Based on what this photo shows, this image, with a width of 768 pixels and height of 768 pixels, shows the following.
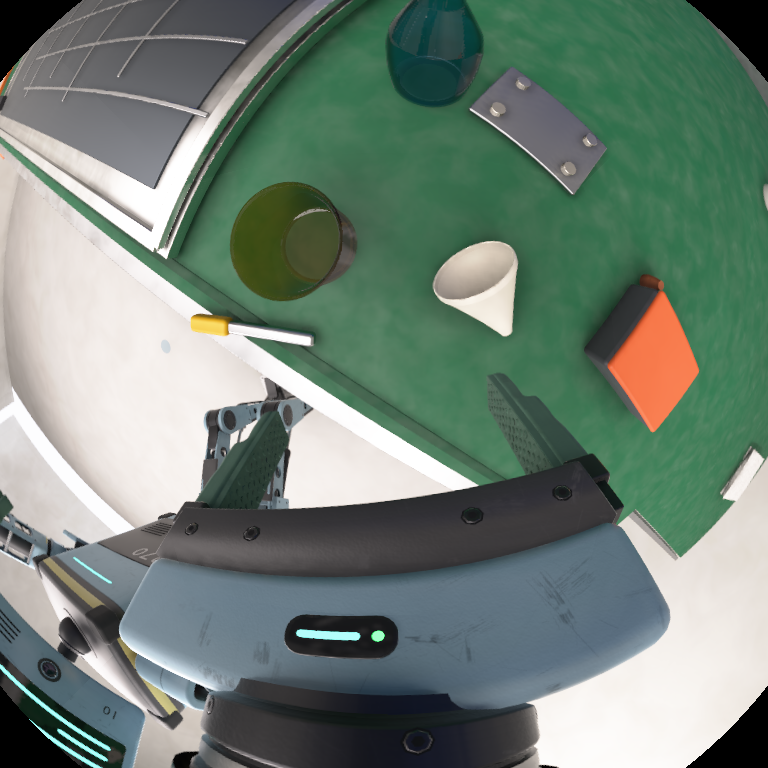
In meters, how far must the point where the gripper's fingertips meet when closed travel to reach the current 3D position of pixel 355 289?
0.195

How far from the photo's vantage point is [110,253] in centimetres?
31.5

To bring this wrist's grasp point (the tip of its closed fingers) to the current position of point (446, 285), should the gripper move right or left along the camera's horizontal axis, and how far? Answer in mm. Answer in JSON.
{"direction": "right", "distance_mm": 65}

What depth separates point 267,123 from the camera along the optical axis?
0.225 metres

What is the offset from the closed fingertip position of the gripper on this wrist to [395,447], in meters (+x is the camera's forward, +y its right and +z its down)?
(0.271, 0.018, 0.079)

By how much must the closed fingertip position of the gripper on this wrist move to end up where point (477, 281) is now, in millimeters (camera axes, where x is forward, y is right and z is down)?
(138, 101, -123)

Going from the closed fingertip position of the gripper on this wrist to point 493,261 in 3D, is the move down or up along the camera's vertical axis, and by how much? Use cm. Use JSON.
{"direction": "up", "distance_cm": 13.9}

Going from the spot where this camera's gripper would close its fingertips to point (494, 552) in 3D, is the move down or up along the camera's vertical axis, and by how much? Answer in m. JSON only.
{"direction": "down", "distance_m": 0.017}

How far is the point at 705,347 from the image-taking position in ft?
0.927

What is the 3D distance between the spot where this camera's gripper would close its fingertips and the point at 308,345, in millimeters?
195

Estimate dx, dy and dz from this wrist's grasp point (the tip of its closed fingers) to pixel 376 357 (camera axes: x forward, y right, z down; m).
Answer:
(0.185, -0.008, -0.044)

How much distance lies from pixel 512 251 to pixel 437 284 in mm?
82

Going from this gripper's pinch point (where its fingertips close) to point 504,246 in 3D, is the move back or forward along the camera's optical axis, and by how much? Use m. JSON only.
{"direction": "forward", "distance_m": 0.091}

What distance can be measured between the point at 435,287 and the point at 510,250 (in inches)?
3.22

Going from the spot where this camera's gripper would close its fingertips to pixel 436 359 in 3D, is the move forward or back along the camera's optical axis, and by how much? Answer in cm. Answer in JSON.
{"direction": "forward", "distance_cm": 18.1}

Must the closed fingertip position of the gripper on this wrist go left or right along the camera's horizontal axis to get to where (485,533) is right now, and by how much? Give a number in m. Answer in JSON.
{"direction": "right", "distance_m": 0.021}

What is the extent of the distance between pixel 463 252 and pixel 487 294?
0.276ft

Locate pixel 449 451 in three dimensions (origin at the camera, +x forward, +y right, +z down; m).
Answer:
(0.381, 0.088, 0.090)

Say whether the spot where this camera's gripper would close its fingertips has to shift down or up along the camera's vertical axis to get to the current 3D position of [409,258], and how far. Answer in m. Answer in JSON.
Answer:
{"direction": "up", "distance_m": 0.145}

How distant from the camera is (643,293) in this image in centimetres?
24.0
